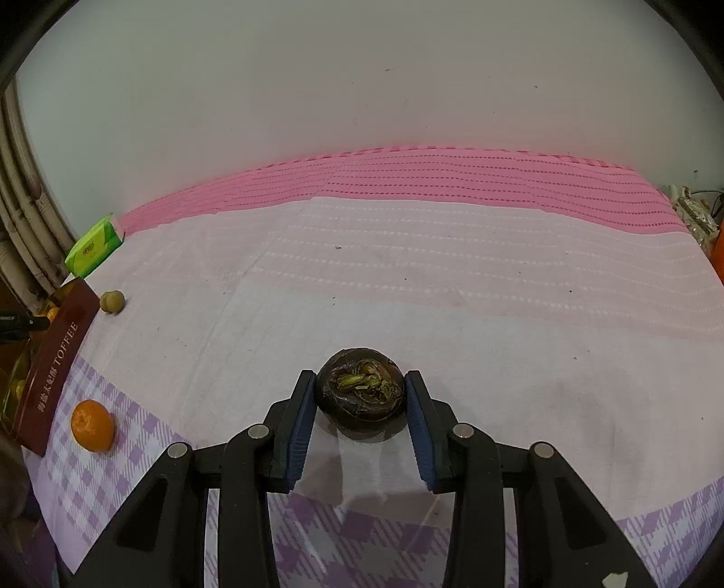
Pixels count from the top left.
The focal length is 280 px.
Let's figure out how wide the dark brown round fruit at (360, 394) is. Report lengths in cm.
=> 3.5 cm
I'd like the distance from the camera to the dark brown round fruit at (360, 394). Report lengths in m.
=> 0.103 m
